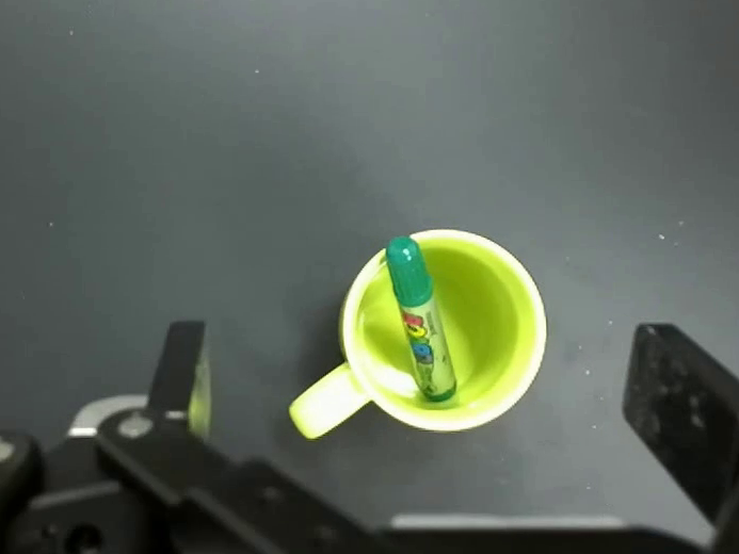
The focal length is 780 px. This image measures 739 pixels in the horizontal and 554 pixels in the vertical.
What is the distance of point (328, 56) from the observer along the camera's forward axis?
0.444 metres

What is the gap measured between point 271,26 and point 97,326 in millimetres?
198

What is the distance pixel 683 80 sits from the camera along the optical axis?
45.8 centimetres

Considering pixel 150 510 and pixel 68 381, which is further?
pixel 68 381

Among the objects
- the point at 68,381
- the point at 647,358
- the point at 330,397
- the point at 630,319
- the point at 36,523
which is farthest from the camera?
the point at 630,319

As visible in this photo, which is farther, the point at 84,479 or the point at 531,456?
the point at 531,456

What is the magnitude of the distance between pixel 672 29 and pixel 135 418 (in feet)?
1.418

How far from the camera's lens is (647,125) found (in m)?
0.455

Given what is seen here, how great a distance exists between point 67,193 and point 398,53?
20.4cm

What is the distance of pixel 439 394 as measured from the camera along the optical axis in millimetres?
404

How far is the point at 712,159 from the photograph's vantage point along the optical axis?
45.6cm

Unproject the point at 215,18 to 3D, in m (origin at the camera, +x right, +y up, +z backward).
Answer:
(-0.089, 0.149, -0.440)

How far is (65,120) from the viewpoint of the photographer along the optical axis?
430mm

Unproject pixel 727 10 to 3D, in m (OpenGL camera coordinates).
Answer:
(0.198, 0.150, -0.463)

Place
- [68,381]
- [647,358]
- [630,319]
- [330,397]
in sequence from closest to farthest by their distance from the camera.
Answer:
1. [647,358]
2. [330,397]
3. [68,381]
4. [630,319]

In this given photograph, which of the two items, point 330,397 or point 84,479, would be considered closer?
point 84,479

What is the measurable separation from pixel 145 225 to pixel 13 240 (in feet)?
0.249

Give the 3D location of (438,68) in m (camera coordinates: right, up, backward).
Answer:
(0.038, 0.118, -0.448)

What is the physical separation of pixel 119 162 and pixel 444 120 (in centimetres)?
18.5

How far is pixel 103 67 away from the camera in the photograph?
0.434m

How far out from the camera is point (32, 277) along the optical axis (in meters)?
0.422

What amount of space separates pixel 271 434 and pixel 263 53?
0.215 metres

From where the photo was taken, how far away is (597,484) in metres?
0.440
